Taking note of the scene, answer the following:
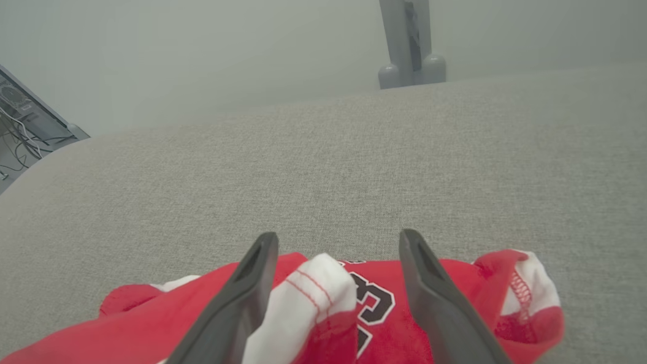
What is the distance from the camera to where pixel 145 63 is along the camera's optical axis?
2.201ft

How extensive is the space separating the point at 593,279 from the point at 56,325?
1.098 ft

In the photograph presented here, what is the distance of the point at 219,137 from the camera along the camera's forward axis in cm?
32.6

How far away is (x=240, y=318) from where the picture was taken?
74 mm

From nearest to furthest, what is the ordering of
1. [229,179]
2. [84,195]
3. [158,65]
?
1. [229,179]
2. [84,195]
3. [158,65]

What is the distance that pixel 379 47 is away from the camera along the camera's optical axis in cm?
52.6

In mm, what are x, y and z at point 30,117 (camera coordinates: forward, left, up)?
(1229, 1159, 256)

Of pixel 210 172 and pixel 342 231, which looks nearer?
pixel 342 231

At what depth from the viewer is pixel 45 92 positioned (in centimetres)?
78.6

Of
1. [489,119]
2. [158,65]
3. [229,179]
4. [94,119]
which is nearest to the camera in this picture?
[489,119]

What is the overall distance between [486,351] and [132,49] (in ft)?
2.585

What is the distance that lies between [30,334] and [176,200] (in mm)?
146

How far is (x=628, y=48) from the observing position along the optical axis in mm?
416

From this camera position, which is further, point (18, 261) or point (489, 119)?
point (18, 261)

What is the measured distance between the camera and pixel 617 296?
0.115m

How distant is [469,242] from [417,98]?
14.6 centimetres

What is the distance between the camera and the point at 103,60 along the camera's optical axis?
2.258ft

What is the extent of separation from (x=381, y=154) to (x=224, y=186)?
13.1 centimetres

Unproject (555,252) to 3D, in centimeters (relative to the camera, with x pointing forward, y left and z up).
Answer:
(13.5, -11.1, -3.3)

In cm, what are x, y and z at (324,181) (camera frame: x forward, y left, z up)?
(21.7, -0.1, 0.0)

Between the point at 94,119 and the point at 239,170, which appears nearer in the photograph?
the point at 239,170

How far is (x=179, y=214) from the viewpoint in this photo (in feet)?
0.818

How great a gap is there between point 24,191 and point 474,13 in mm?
699
